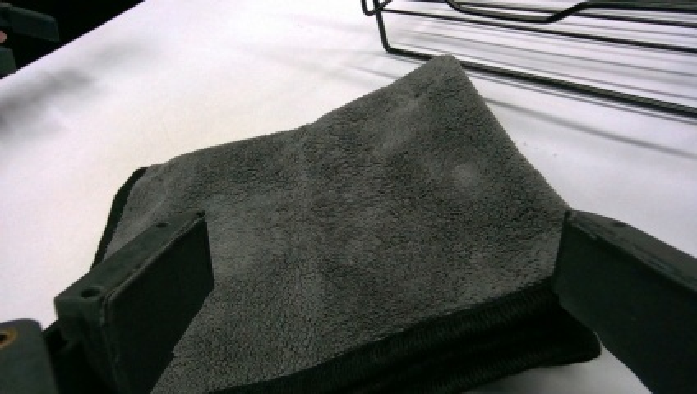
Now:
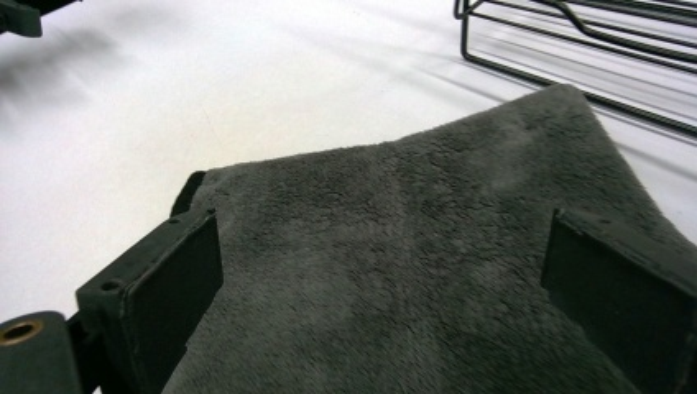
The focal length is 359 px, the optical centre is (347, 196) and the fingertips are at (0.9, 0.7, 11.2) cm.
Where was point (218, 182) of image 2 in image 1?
[156, 173]
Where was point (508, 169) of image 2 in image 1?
[397, 132]
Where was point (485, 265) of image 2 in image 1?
[367, 209]
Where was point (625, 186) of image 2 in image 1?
[487, 131]
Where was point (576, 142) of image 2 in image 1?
[449, 100]
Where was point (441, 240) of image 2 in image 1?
[333, 195]
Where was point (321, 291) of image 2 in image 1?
[230, 247]
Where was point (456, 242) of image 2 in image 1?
[345, 194]
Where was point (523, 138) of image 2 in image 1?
[411, 105]
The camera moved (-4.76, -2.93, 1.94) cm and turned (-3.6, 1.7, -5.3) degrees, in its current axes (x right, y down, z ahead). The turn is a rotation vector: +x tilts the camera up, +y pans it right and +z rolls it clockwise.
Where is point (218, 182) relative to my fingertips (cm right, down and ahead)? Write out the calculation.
In image 1: (156, 173)
Lens distortion: small
With the camera's turn undone = (156, 173) rotated by (3.6, -1.7, 5.3) degrees = (145, 131)
Disparity in x = 145 - 218 = -73 px
Pixels from centre = 145 - 347 = -202 px
Depth = (focal length * move right - pixels from centre * move ahead) / disparity = (359 * (-4.76) - (-202) * 1.94) / (-73) = (-1708.84 - (-391.88)) / (-73) = -1316.96 / (-73) = 18.0 cm
Right of the camera = (x - centre x) * depth / focal length = (218 - 347) * 18.0 / 359 = -6.5 cm
Down from the camera = (y - centre y) * depth / focal length = (182 - 196) * 18.0 / 359 = -0.7 cm
Offset = (right, down, depth) - fingertips = (-6.5, -0.7, 18.0) - (0.9, 0.7, 11.2) = (-7.4, -1.4, 6.8) cm
Would the fingertips close on that exact spot? no
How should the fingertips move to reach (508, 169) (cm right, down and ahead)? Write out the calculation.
In image 1: (397, 132)
Lens distortion: small
With the camera's turn undone = (397, 132) rotated by (3.6, -1.7, 5.3) degrees = (394, 113)
Disparity in x = 394 - 508 = -114 px
Pixels from centre = 394 - 347 = 47 px
Depth = (focal length * move right - pixels from centre * move ahead) / disparity = (359 * (-4.76) - 47 * 1.94) / (-114) = (-1708.84 - 91.18) / (-114) = -1800.02 / (-114) = 15.8 cm
Right of the camera = (x - centre x) * depth / focal length = (508 - 347) * 15.8 / 359 = 7.1 cm
Down from the camera = (y - centre y) * depth / focal length = (169 - 196) * 15.8 / 359 = -1.2 cm
Offset = (right, down, depth) - fingertips = (7.1, -1.2, 15.8) - (0.9, 0.7, 11.2) = (6.2, -1.9, 4.6) cm
Would the fingertips close on that exact spot? no
